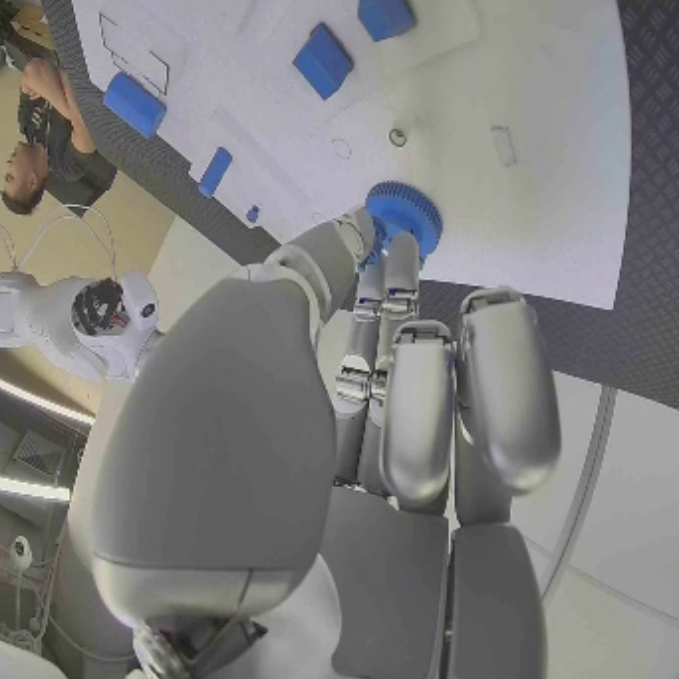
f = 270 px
Quick check: how far is pixel <223, 185> from pixel <191, 135>, in inches? -> 2.3
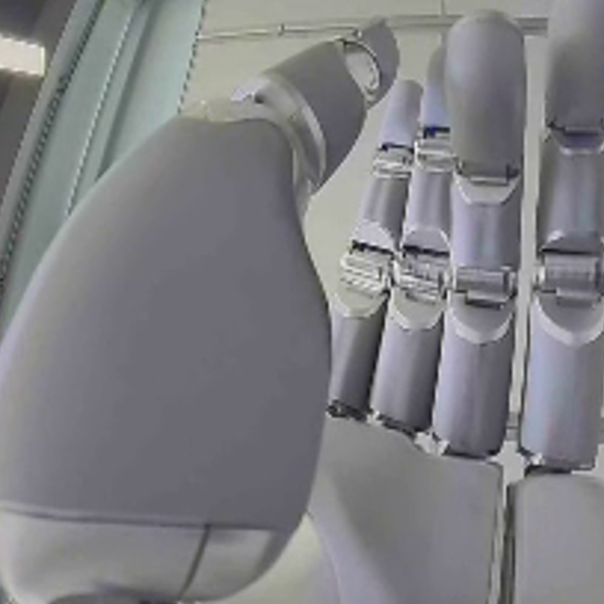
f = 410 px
Quick check: how far is pixel <22, 63> from pixel <333, 202>, in inches? -> 45.4
